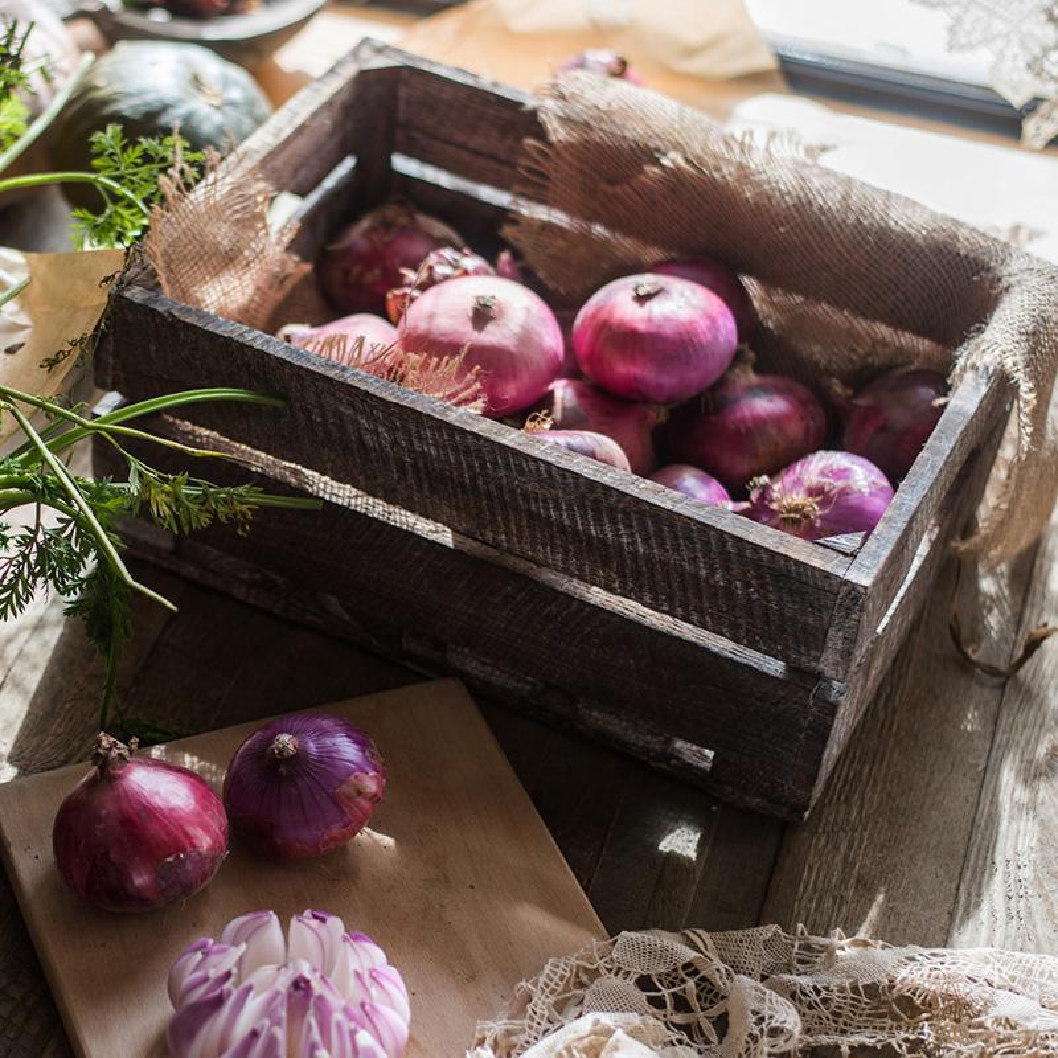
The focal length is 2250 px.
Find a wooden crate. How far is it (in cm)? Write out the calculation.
Position in the image: (521, 505)
Endpoints: (138, 274), (852, 724)
Span in pixels = √((852 - 138)² + (724 - 274)²) = 844 px
True span ≈ 41.0 cm
Depth = focal length × true span / span in pixels = 2250 × 41.0 / 844 = 109.3 cm
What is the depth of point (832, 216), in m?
1.206
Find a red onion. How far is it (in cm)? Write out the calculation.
Position in the image: (138, 831)
Endpoints: (53, 827), (226, 836)
Span in pixels = √((226 - 53)² + (836 - 827)²) = 173 px
True span ≈ 7.7 cm
Depth = focal length × true span / span in pixels = 2250 × 7.7 / 173 = 100.1 cm
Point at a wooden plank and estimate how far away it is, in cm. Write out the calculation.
Position in the image: (491, 483)
Endpoints: (110, 324), (829, 620)
Span in pixels = √((829 - 110)² + (620 - 324)²) = 778 px
True span ≈ 36.5 cm
Depth = focal length × true span / span in pixels = 2250 × 36.5 / 778 = 105.6 cm
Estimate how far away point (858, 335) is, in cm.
123.1
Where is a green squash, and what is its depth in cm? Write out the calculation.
Position in the image: (158, 102)
Endpoints: (52, 126), (255, 83)
Span in pixels = √((255 - 52)² + (126 - 83)²) = 208 px
True span ≈ 12.9 cm
Depth = focal length × true span / span in pixels = 2250 × 12.9 / 208 = 139.5 cm
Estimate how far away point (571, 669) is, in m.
1.112
